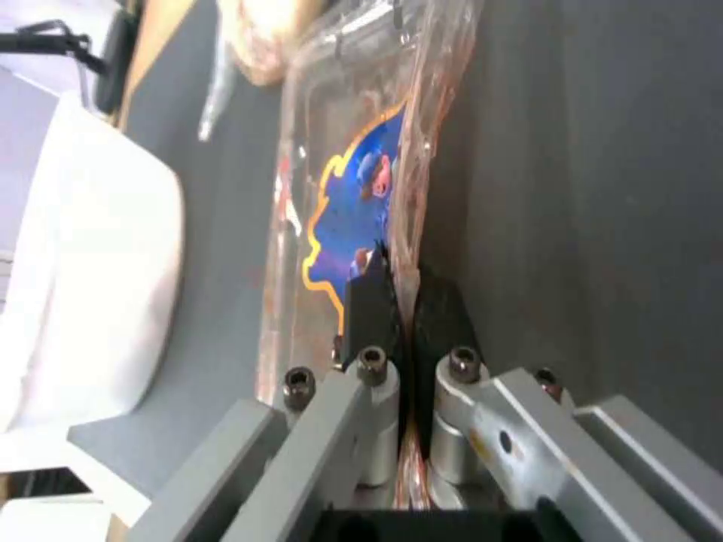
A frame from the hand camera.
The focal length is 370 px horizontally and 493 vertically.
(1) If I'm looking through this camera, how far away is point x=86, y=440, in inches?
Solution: Maybe 16.3 in.
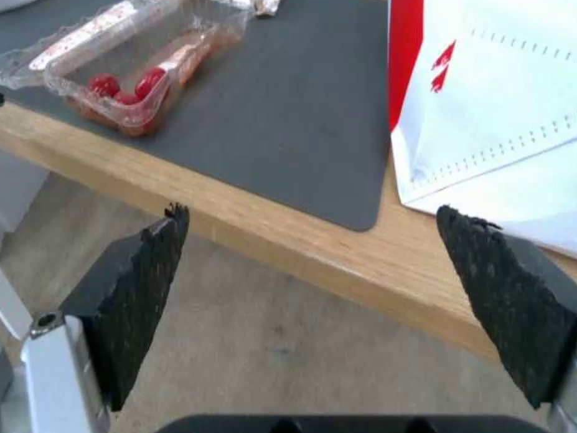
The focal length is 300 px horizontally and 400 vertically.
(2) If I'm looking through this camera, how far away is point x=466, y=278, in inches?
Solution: Maybe 4.3 in.
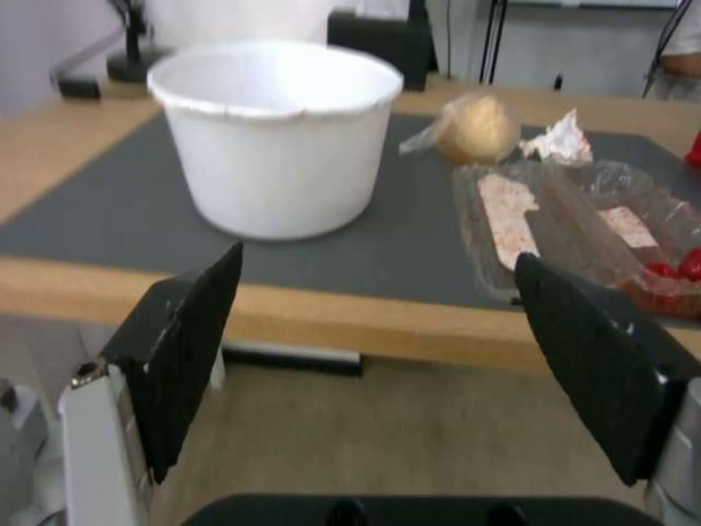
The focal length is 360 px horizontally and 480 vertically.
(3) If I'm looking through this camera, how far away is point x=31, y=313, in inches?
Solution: Maybe 10.7 in.
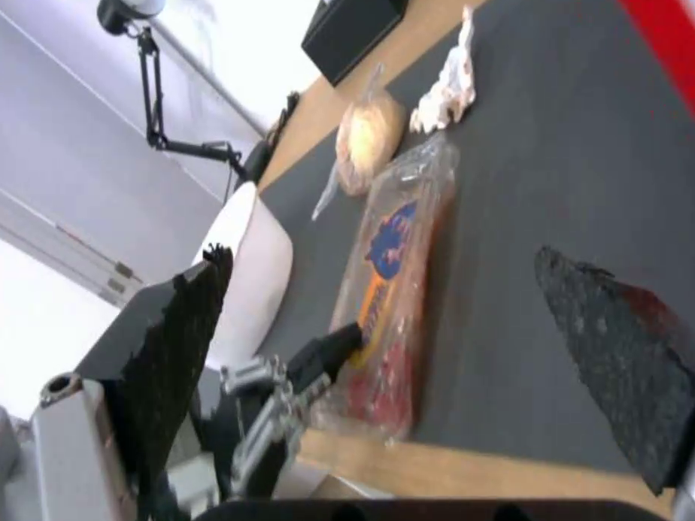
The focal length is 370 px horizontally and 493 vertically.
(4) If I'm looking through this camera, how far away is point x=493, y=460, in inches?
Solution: Maybe 8.8 in.
